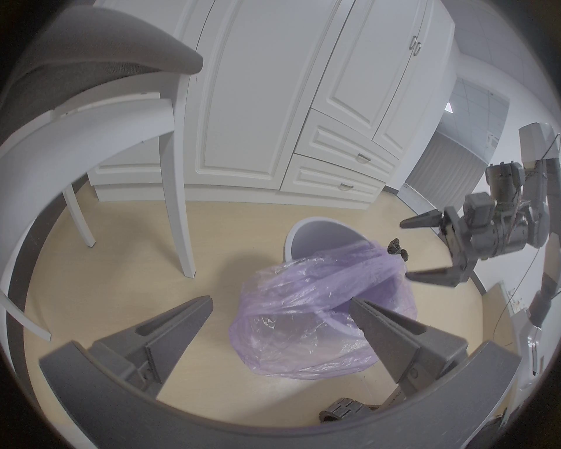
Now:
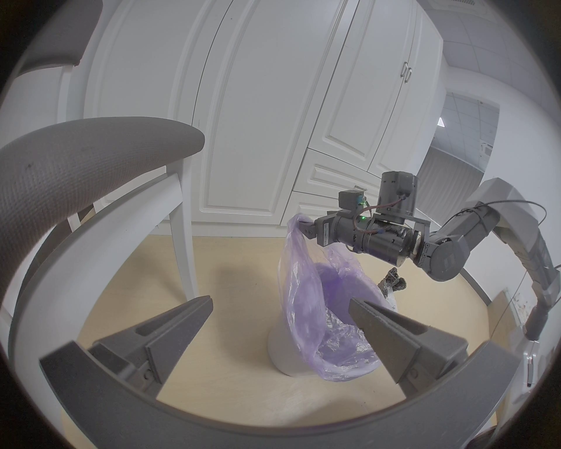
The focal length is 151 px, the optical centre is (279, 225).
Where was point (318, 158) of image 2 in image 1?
[322, 120]
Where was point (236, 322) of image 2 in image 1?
[231, 286]
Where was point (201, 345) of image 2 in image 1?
hidden
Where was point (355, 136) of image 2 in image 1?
[361, 102]
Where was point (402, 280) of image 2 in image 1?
[404, 251]
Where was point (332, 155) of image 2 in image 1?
[337, 118]
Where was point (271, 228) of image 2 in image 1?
[270, 193]
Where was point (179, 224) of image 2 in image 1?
[168, 160]
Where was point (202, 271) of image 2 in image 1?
[197, 234]
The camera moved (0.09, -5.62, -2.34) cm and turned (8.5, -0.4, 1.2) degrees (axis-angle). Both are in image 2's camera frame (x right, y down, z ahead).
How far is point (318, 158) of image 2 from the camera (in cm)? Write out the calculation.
In image 1: (322, 120)
Lens distortion: too large to triangulate
Estimated depth ~ 56.9 cm
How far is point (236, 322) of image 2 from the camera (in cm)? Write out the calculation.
In image 1: (231, 286)
Lens distortion: too large to triangulate
Estimated depth ~ 37.5 cm
